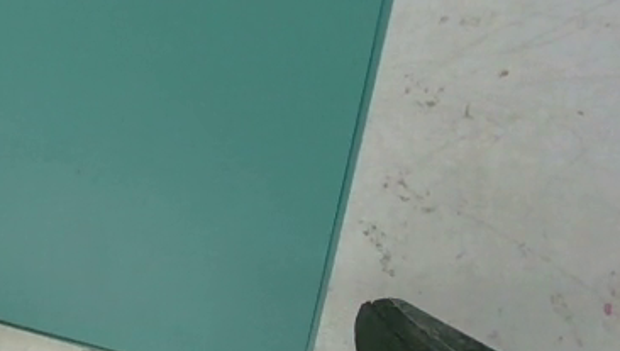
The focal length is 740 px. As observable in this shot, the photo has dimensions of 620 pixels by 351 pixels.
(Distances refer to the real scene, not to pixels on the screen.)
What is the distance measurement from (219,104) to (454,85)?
0.127m

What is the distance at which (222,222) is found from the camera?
39.2cm

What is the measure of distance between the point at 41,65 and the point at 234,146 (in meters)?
0.135

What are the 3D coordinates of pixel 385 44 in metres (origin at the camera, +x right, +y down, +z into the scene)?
(0.039, -0.072, 0.430)

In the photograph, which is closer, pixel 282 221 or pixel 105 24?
pixel 282 221

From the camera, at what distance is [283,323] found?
1.218ft

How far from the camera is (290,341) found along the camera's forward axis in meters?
0.368

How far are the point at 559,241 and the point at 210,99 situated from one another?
0.641 feet

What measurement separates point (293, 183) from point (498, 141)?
107 millimetres

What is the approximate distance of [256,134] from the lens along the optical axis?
0.411 meters

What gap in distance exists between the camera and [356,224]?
1.282ft

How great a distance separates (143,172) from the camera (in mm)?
405

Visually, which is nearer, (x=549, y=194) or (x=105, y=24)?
(x=549, y=194)

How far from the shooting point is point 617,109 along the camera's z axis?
1.347 feet

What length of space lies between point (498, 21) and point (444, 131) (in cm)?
7.3

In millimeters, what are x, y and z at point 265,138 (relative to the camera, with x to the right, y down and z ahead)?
(-26, -20, 410)

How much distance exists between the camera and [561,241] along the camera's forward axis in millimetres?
385

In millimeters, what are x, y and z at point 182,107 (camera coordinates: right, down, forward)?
(-74, -39, 420)

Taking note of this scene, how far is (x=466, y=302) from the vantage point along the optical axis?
37.4 centimetres

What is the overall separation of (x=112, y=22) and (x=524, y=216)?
0.258 meters

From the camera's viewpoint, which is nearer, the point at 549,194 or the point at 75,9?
the point at 549,194
